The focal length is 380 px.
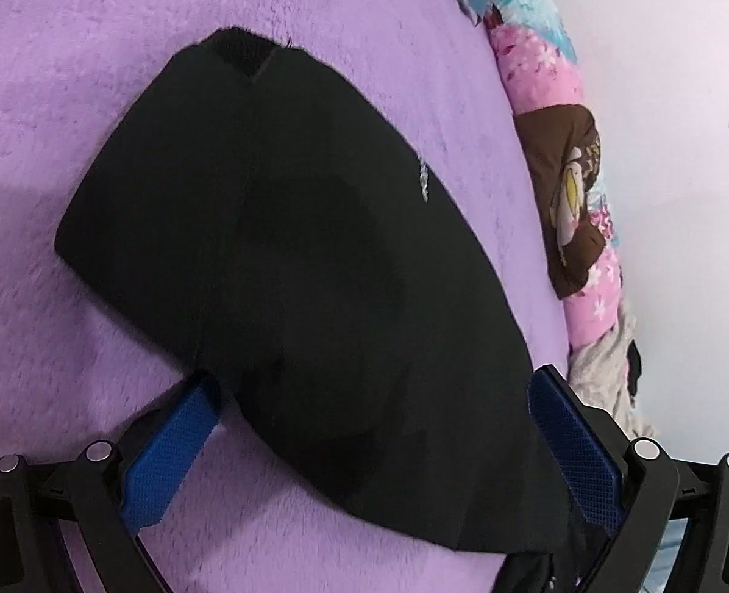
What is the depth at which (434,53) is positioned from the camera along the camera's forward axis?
1.185 feet

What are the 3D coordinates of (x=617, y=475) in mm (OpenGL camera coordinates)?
(55, -41, -62)

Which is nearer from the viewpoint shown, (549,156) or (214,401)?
(214,401)

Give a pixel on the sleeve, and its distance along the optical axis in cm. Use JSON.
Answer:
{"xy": [281, 265], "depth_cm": 13.0}

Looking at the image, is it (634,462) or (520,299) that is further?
(520,299)

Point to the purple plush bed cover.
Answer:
(13,57)

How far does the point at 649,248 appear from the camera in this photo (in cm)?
107.6

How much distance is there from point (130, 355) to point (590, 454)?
125 millimetres

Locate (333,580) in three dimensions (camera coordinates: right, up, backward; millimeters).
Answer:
(-16, -135, -142)

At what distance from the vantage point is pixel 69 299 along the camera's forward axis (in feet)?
0.259

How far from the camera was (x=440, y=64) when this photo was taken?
1.203ft

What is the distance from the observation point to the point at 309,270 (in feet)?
0.457

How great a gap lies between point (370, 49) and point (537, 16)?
0.894 m

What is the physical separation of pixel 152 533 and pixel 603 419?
5.27 inches

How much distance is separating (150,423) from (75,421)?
0.023 meters

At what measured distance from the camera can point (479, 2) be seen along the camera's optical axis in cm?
58.6

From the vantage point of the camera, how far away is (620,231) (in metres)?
1.114

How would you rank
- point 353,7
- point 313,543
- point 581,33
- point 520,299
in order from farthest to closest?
point 581,33
point 520,299
point 353,7
point 313,543

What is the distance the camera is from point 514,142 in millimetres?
668
